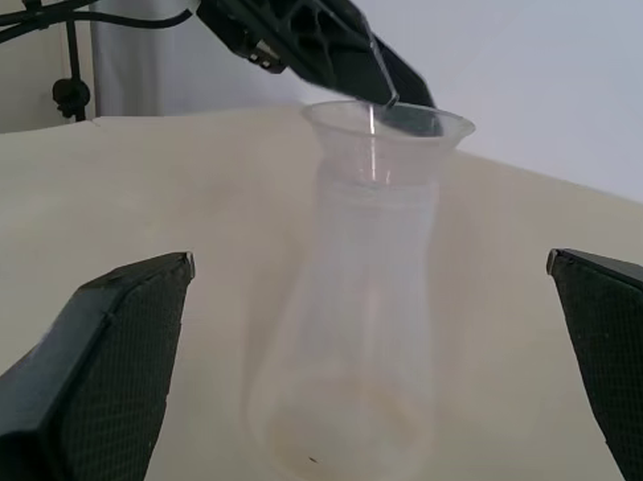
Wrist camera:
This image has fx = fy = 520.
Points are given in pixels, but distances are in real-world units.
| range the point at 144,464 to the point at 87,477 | 0.016 metres |
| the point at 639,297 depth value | 0.070 metres |
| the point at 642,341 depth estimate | 0.069 metres |
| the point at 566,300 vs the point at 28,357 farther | The point at 566,300 |
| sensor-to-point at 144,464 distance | 0.077 metres |
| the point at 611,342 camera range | 0.076 metres |
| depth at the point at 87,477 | 0.062 metres |
